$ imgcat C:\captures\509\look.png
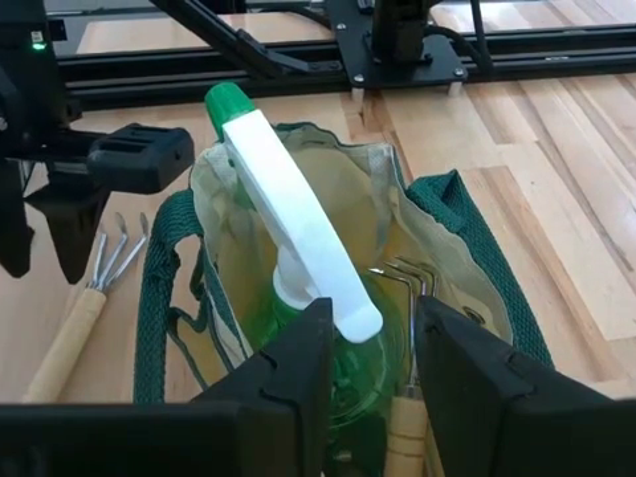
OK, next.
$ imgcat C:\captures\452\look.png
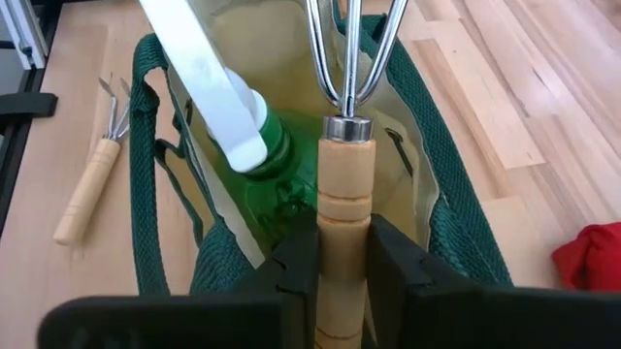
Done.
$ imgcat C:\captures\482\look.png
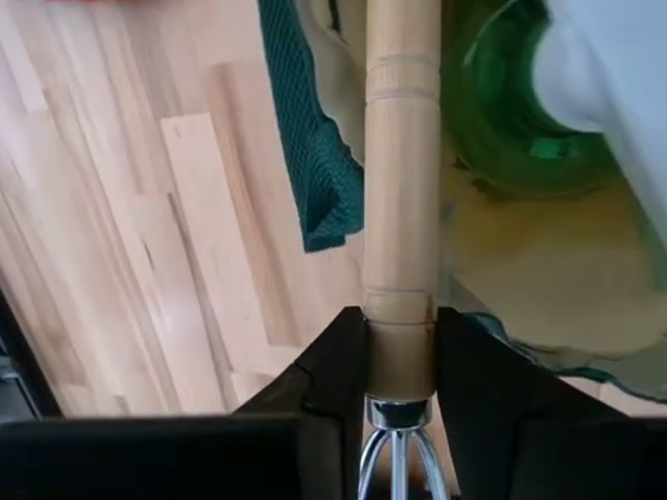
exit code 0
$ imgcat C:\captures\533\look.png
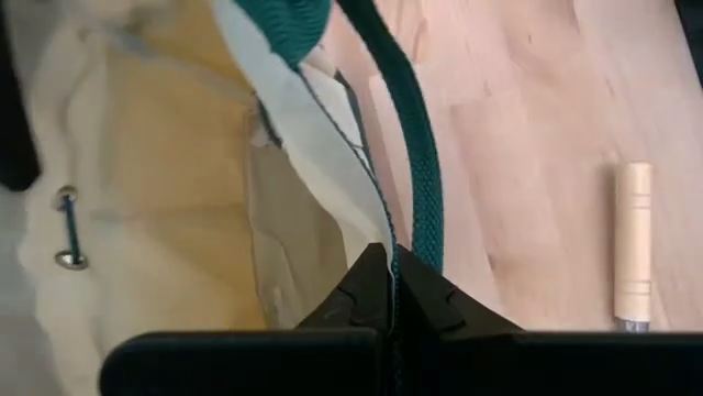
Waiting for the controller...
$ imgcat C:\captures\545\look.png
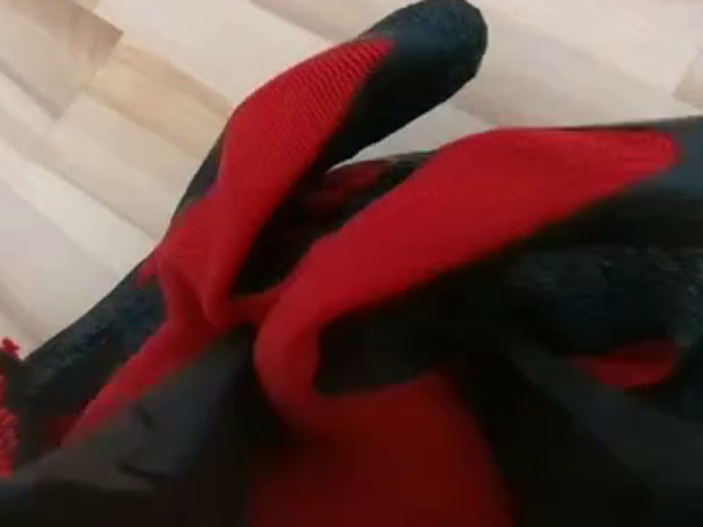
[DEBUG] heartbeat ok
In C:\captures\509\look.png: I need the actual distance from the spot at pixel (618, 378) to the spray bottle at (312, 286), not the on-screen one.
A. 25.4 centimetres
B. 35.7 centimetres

A.

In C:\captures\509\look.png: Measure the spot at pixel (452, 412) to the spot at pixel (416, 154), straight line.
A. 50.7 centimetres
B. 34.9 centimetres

B.

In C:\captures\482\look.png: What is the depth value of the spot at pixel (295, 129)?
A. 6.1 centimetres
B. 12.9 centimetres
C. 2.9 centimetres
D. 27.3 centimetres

B.

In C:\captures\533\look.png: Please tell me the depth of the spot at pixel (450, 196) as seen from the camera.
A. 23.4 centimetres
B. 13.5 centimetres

A.

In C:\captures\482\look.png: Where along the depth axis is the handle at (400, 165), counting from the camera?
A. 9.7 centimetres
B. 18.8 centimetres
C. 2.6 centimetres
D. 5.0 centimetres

A.

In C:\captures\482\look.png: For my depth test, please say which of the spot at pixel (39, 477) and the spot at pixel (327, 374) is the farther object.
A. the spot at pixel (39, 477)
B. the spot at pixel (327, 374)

B.

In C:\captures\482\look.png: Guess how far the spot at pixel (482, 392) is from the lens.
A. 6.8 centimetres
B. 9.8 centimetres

A.

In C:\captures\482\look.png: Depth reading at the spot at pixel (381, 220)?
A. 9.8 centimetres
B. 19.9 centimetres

A.

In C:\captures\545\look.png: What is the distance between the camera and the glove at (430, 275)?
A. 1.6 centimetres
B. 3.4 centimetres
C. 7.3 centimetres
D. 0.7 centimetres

C.

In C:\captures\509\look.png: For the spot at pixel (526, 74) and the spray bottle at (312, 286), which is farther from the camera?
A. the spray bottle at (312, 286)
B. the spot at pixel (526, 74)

B.

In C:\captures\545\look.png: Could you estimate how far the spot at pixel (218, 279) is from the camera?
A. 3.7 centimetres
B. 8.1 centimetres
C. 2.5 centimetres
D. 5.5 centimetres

B.

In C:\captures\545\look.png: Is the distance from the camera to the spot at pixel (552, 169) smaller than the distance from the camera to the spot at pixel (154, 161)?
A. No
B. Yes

B.

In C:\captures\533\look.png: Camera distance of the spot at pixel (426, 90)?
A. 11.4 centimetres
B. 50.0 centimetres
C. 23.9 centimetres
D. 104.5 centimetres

C.

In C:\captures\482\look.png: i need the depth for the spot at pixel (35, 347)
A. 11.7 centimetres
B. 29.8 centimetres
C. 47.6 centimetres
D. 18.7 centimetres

C.

